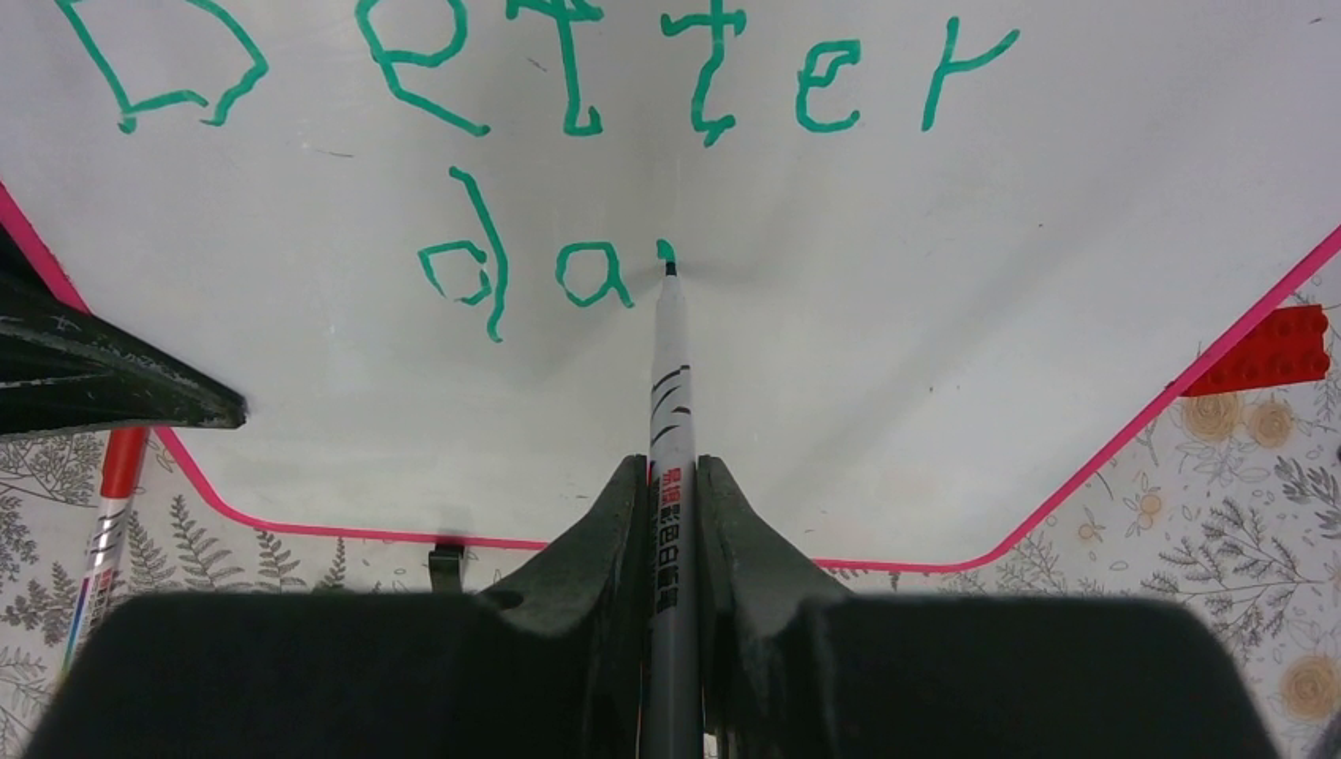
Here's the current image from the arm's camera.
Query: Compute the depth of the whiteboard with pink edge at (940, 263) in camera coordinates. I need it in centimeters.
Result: about 19 cm
